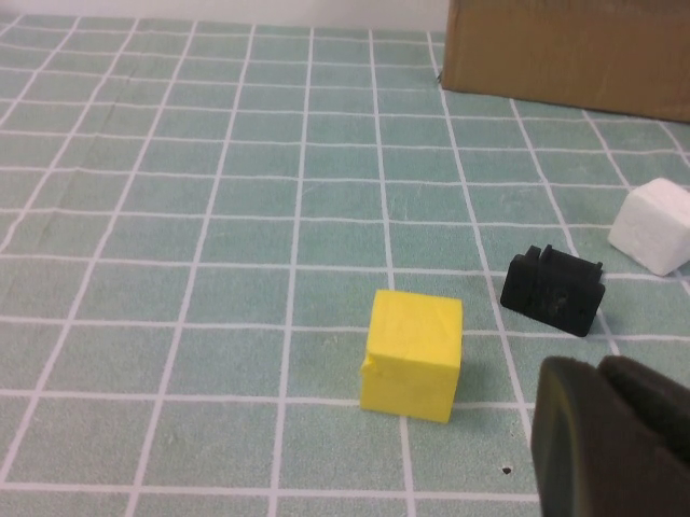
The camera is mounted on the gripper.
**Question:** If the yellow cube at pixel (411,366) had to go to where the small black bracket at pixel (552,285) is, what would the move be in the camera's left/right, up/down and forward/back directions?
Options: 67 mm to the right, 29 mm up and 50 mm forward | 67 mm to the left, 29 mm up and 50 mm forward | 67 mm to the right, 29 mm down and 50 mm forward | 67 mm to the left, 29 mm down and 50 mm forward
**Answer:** 67 mm to the right, 29 mm up and 50 mm forward

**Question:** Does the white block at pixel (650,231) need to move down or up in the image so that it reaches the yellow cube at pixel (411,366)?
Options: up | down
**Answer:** down

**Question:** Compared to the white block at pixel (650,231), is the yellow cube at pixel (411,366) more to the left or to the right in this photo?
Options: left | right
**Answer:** left

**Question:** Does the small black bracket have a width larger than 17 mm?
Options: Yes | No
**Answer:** Yes

